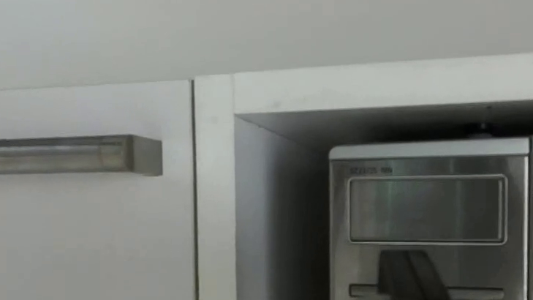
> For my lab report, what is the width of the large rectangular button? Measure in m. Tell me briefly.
Around 0.030 metres, I'd say.
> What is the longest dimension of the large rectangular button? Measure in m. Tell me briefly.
Around 0.069 metres long.
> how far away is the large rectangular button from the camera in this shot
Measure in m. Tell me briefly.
0.240 metres.
